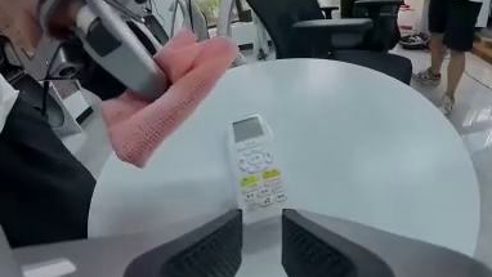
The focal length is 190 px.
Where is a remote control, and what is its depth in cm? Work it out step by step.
Position in the image: (256, 162)
Edges: (232, 172), (277, 163)
Size in the image = √((277 - 232)² + (172 - 163)²) = 46 px
Physical size ≈ 4.6 cm
Depth = focal length · physical size / size in the image = 190 · 4.6 / 46 = 19.0 cm
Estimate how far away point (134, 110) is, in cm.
13.2
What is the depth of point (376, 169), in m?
0.178
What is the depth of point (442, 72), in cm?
157.9
